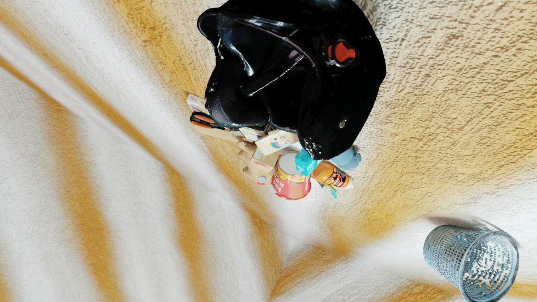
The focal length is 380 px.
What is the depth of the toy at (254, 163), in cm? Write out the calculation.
Edges: (236, 142), (279, 156)
Physical span ~ 16.2 cm
Span in the image = sqrt((279 - 236)**2 + (156 - 142)**2) = 45 px
Depth = focal length * physical span / span in the image = 380 * 16.2 / 45 = 136.8 cm
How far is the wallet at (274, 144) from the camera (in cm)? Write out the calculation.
Edges: (260, 150), (295, 134)
Physical span ~ 11.1 cm
Span in the image = sqrt((295 - 260)**2 + (150 - 134)**2) = 38 px
Depth = focal length * physical span / span in the image = 380 * 11.1 / 38 = 111.0 cm
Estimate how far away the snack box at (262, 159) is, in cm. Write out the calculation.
Edges: (277, 150), (267, 172)
Physical span ~ 7.9 cm
Span in the image = sqrt((277 - 267)**2 + (172 - 150)**2) = 24 px
Depth = focal length * physical span / span in the image = 380 * 7.9 / 24 = 125.1 cm
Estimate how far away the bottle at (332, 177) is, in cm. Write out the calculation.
Edges: (317, 165), (353, 187)
Physical span ~ 13.5 cm
Span in the image = sqrt((353 - 317)**2 + (187 - 165)**2) = 42 px
Depth = focal length * physical span / span in the image = 380 * 13.5 / 42 = 122.1 cm
